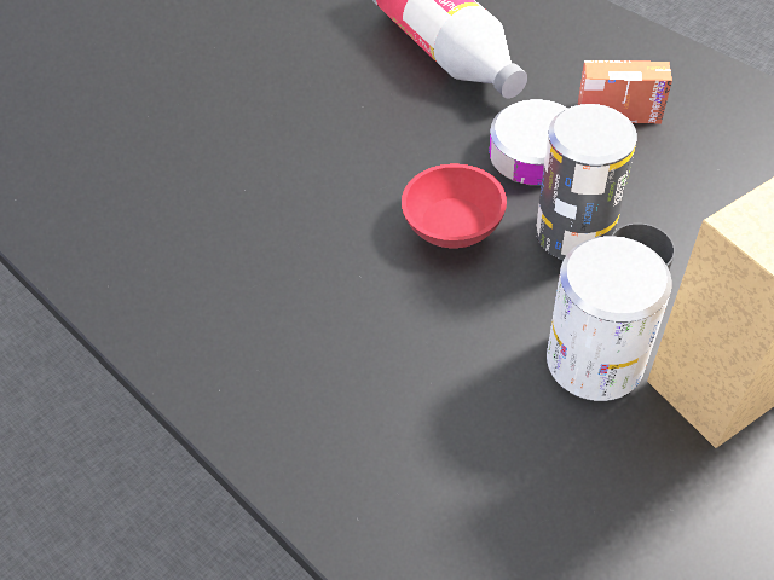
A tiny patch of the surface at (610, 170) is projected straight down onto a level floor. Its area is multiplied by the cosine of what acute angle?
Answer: 90°
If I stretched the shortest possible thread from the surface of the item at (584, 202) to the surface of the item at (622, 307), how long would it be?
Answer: 0.060 meters
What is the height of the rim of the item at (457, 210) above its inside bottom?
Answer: 0.026 meters
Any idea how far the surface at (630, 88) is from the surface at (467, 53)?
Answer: 0.156 meters
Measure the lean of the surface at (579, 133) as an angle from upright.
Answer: 90°
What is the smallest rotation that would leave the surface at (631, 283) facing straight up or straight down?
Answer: 0°
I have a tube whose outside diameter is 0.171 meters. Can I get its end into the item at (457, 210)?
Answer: no
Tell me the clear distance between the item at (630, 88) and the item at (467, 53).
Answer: 0.051 meters
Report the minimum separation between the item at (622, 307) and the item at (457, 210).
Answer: 0.099 meters
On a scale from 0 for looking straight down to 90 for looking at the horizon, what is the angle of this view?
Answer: 38°
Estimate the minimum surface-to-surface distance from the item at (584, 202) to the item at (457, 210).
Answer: 0.027 meters
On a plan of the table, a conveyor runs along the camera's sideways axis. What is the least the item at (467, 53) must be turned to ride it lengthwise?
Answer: 59°
